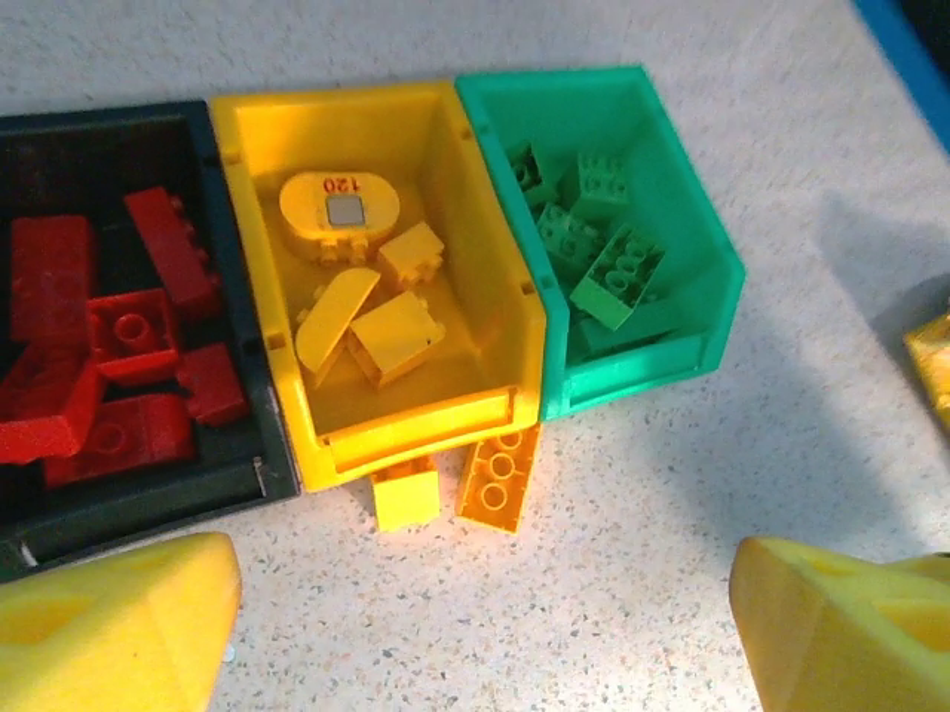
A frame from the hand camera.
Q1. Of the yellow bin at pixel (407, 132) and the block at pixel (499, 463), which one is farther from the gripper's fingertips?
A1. The yellow bin.

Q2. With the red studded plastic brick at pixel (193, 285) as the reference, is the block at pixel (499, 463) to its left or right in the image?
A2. Right.

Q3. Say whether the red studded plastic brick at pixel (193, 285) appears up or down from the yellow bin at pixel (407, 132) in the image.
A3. Down.

